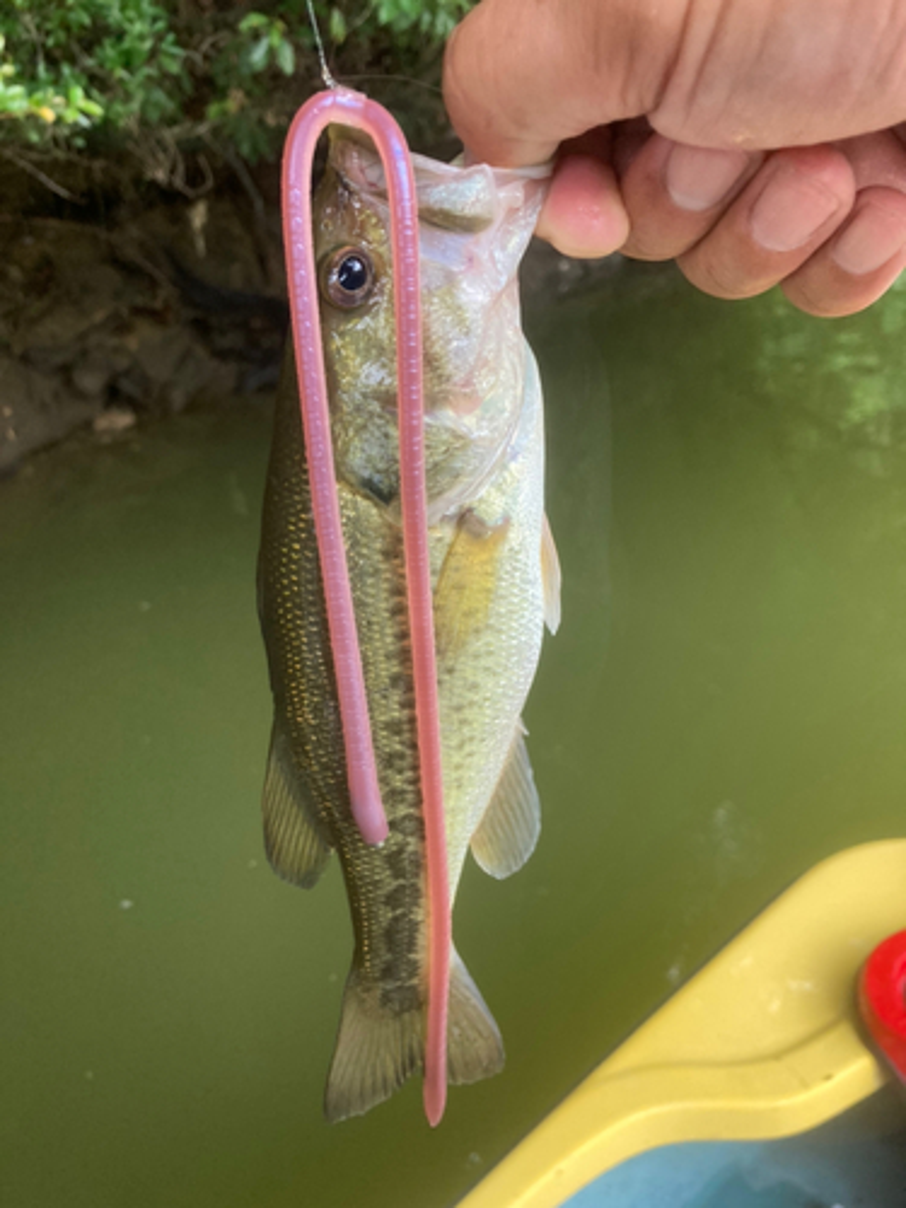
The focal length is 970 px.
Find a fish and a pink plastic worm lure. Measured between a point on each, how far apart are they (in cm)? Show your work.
Fish: pixel (462, 590), depth ≈ 21.3 cm
Pink plastic worm lure: pixel (414, 523), depth ≈ 16.6 cm
Offset in the image plane ≈ 1.4 cm
Depth offset = 21.3 - 16.6 = 4.7 cm
Straight-line distance = √(offset in the image plane² + depth offset²) = √(1.4² + 4.7²) = 4.9 cm
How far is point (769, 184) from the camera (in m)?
0.218
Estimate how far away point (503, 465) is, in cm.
20.6
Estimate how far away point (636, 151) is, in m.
0.220
